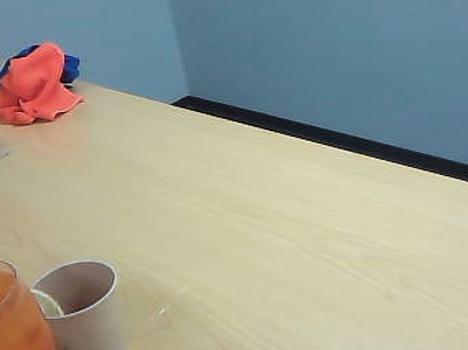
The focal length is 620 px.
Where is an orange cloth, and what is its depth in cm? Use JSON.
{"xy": [32, 93], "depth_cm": 112.3}
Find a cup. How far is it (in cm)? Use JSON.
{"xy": [89, 327], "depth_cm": 51.2}
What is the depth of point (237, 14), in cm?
239.1
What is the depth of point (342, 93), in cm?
223.2
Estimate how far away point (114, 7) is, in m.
2.390
